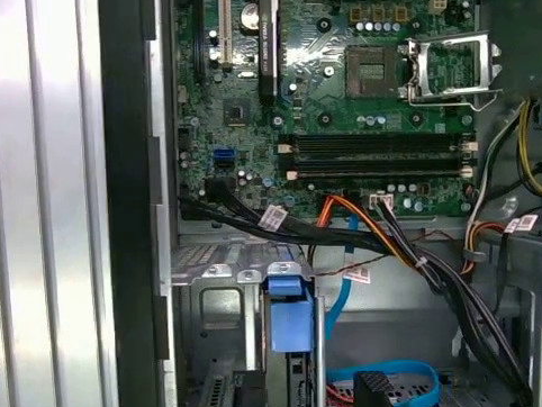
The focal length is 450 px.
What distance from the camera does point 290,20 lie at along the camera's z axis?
1.193ft

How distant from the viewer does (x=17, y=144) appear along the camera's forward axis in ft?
1.247

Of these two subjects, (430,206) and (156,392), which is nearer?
(156,392)

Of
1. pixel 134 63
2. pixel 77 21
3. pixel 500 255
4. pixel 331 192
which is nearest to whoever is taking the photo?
pixel 134 63

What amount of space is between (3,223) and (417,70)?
368mm

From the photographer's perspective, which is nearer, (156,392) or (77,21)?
(156,392)

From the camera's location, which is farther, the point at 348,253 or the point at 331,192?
the point at 331,192

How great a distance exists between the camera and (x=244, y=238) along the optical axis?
0.377 m

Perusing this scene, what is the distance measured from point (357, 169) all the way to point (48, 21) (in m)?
0.282

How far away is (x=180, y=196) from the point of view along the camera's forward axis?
0.359 metres

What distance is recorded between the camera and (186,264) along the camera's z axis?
26.9cm

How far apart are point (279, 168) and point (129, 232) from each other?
17.3cm

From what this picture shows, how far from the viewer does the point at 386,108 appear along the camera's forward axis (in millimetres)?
367

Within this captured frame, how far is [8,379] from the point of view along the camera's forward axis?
0.388 m

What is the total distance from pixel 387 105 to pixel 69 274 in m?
0.305

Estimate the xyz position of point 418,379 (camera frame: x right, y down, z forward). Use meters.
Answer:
(0.133, 0.158, 0.388)

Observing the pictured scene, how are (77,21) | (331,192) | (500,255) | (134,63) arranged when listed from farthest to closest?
(77,21) > (331,192) > (500,255) > (134,63)

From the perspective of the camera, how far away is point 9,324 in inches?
15.18

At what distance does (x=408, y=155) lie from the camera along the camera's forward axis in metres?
0.367

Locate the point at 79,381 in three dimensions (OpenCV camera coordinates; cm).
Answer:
(-16.9, 15.7, 38.9)

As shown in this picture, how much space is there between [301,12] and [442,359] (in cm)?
32.5

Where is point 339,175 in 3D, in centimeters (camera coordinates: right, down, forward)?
(5.5, -2.2, 36.1)

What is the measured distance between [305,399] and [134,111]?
17.2 cm
